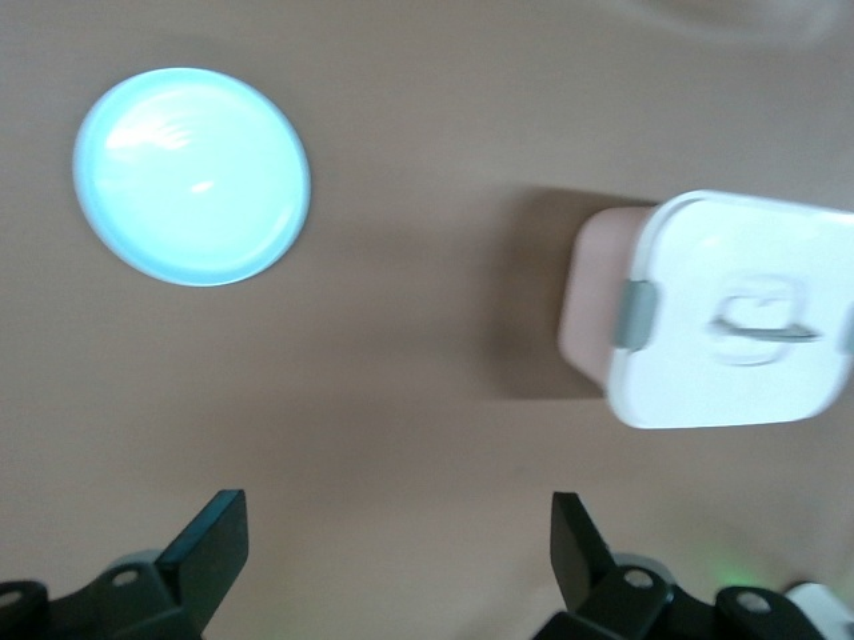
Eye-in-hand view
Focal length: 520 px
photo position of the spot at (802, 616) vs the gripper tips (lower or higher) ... Lower
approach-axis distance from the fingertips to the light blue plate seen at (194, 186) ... 12.5 inches
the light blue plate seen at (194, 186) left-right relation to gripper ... Left
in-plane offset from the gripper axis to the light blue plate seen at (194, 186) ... Left 8.1 inches, up 6.4 inches
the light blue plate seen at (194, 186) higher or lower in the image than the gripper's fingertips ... Higher
